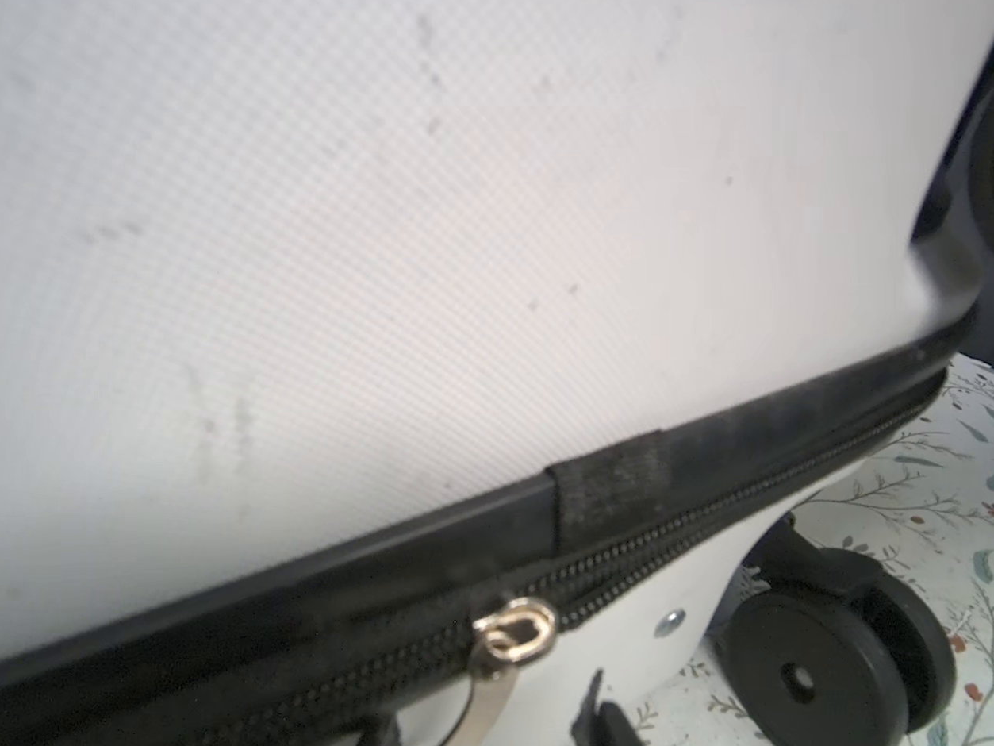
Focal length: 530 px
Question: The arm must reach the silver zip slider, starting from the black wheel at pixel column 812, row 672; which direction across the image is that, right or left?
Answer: left

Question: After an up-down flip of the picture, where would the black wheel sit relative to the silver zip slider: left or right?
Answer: right

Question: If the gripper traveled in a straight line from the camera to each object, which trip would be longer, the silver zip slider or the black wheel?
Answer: the black wheel

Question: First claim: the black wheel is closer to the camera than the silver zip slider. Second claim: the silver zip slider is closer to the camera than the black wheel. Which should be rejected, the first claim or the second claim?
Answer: the first claim

